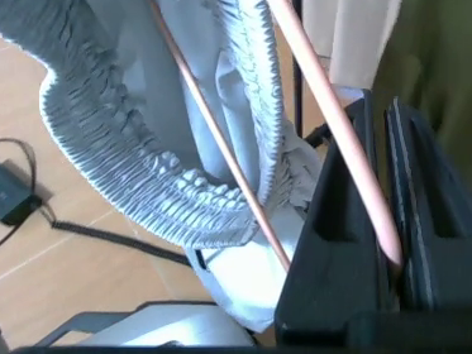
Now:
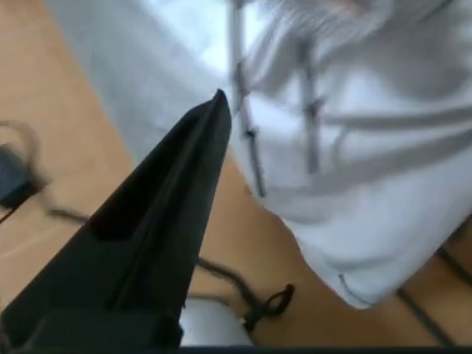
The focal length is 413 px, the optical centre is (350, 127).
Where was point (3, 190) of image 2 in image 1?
[5, 207]
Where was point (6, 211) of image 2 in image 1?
[11, 227]
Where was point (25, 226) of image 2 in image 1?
[33, 240]
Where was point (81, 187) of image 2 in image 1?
[83, 199]
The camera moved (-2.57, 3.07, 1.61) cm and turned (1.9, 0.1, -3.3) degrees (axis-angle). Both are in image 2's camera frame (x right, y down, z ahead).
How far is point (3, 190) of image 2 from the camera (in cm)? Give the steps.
In image 1: (5, 207)
Lens distortion: too large to triangulate
Depth by eye ≈ 103.1 cm
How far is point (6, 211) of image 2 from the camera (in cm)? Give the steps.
In image 1: (11, 227)
Lens distortion: too large to triangulate
Depth by eye ≈ 104.8 cm
